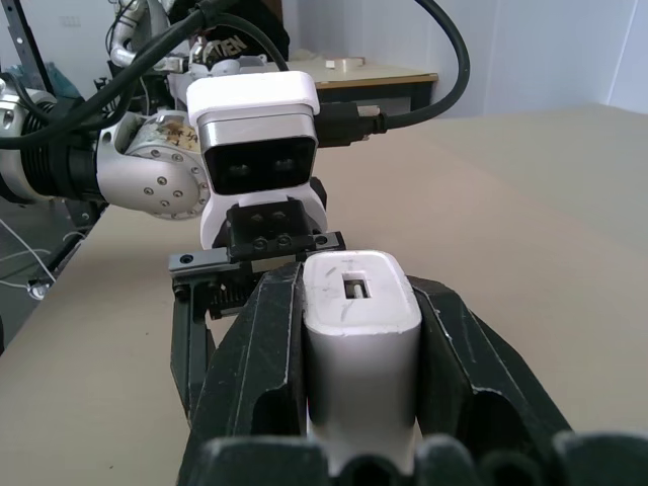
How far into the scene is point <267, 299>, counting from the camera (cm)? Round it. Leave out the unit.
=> 8
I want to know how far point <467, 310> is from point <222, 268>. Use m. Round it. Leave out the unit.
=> 0.12
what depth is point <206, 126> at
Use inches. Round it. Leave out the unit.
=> 6
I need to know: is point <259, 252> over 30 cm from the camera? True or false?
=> False.
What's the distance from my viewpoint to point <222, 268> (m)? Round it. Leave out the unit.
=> 0.17
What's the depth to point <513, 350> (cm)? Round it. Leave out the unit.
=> 6
